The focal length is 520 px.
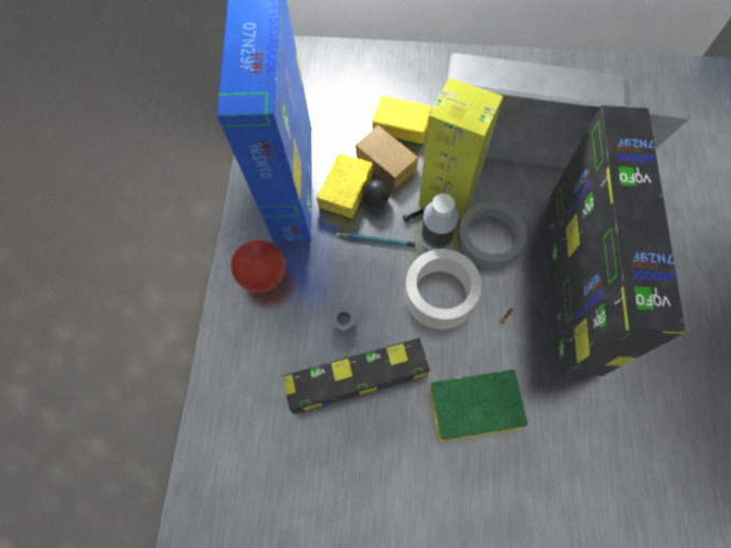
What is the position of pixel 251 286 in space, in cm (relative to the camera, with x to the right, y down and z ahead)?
(-15.5, 1.7, 72.6)

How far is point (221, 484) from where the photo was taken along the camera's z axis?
0.67 meters

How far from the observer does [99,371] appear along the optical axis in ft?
4.51

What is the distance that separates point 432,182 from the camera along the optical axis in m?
0.74

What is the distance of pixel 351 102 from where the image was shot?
900mm

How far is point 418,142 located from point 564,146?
0.754 ft

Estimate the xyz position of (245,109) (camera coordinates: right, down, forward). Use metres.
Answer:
(-0.121, -0.168, 0.539)

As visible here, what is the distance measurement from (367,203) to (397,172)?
0.07 meters

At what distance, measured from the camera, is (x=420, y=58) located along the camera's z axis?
934 millimetres

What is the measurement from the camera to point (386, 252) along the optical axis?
789mm

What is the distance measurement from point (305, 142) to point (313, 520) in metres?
0.51

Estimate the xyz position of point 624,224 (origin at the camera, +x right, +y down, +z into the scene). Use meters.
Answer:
(0.282, -0.054, 0.552)

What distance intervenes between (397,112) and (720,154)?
1.780ft

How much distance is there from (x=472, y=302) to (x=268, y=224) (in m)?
0.31

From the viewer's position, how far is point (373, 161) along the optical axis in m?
0.82

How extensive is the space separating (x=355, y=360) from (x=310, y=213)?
0.25 metres

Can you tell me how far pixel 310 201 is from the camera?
810mm

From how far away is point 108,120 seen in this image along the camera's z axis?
66.18 inches
